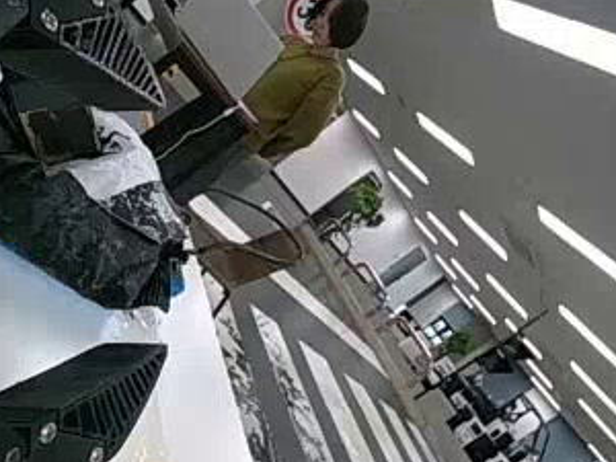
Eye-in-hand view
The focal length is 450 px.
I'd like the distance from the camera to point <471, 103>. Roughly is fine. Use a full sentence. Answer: The range from the camera to point <471, 103> is 4.7m.
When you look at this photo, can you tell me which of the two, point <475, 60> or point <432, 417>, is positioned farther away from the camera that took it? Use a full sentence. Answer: In terms of distance to the camera, between point <475, 60> and point <432, 417> the larger belongs to point <432, 417>.
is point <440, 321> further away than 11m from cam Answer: No
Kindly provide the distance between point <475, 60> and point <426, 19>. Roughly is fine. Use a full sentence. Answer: From point <475, 60> to point <426, 19> it is 1.0m.
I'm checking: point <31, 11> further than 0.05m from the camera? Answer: Yes
